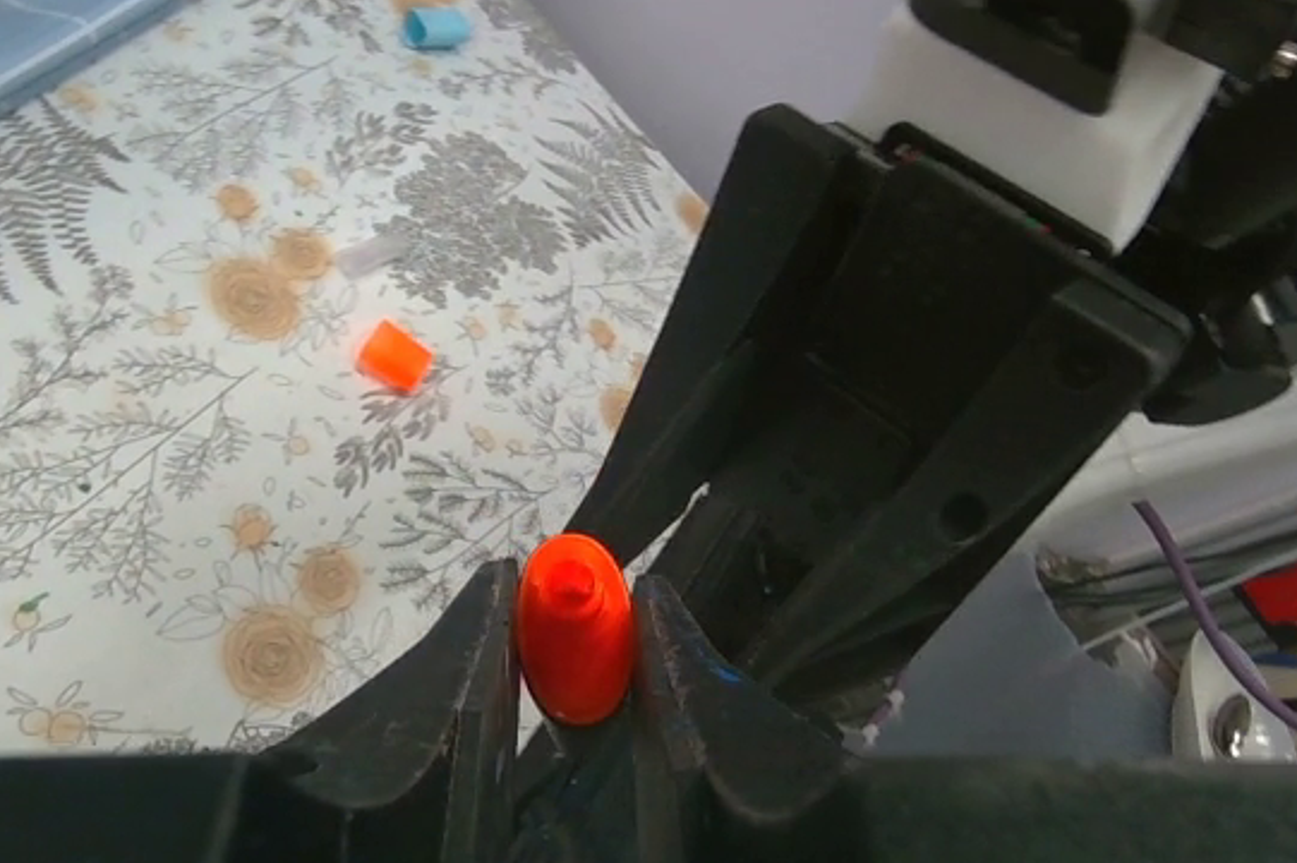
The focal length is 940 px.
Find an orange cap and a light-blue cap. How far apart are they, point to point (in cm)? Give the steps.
Orange cap: at (394, 355), depth ≈ 46.0 cm
Light-blue cap: at (430, 27), depth ≈ 58.2 cm
Difference across the image ≈ 22.1 cm
Depth difference = 58.2 - 46.0 = 12.2 cm
Straight-line distance = √(difference across the image² + depth difference²) = √(22.1² + 12.2²) = 25.2 cm
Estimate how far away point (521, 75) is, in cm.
64.3
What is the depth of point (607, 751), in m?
0.448
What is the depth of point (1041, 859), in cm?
3.1
